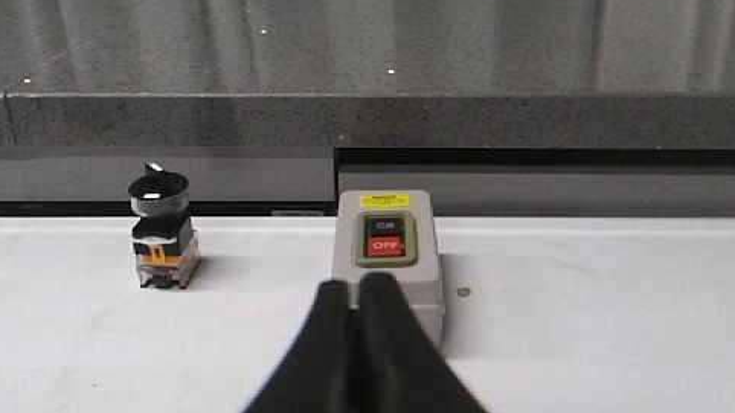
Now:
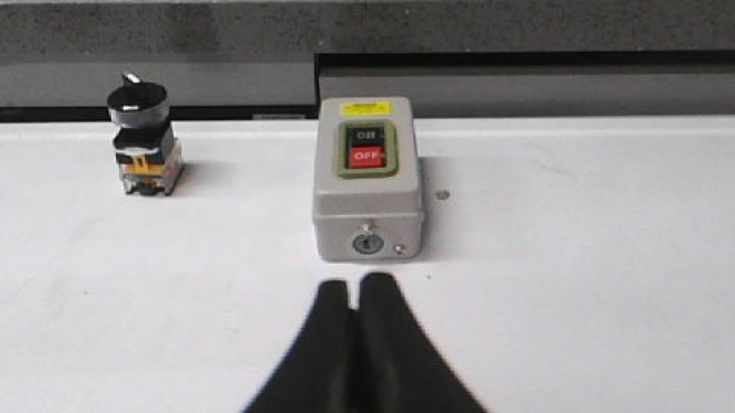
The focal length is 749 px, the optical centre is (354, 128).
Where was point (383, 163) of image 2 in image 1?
[403, 253]
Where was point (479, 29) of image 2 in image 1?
[497, 126]
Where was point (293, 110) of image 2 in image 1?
[312, 207]
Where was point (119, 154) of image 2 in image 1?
[137, 244]
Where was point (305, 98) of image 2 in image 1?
[324, 194]
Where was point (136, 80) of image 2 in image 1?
[159, 168]
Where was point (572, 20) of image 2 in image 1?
[590, 118]
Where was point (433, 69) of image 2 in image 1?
[452, 166]
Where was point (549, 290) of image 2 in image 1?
[577, 390]
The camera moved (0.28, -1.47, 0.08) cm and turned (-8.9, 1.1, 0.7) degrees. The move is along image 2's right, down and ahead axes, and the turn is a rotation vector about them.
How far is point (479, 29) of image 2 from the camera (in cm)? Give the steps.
Match in image 1: (497, 126)
Lens distortion: small
Without the rotation = (497, 126) rotated by (8.9, -1.1, -0.7) degrees = (483, 7)
Parallax in y = 7 - 29 = -22 px
Pixels from centre = 7 - 128 = -121 px
Depth = (focal length * move down - pixels from centre * move ahead) / parallax = (749 * (-1.47) - (-121) * 0.08) / (-22) = (-1101.03 - (-9.68)) / (-22) = -1091.35 / (-22) = 49.6 cm
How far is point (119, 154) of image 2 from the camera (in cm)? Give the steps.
Match in image 1: (137, 244)
Lens distortion: small
Without the rotation = (137, 244) rotated by (8.9, -1.1, -0.7) degrees = (125, 130)
Parallax in y = 130 - 154 = -24 px
Pixels from centre = 130 - 128 = 2 px
Depth = (focal length * move down - pixels from centre * move ahead) / parallax = (749 * (-1.47) - 2 * 0.08) / (-24) = (-1101.03 - 0.16) / (-24) = -1101.19 / (-24) = 45.9 cm
